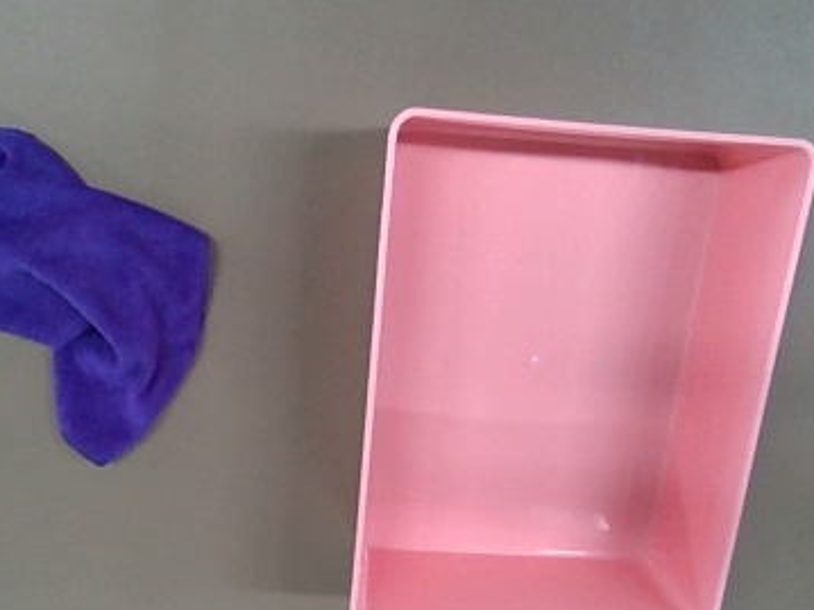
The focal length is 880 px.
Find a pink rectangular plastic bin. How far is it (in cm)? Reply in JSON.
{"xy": [583, 282], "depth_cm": 59.3}
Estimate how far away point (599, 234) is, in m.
0.583
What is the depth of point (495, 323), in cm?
59.9
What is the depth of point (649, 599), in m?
0.609
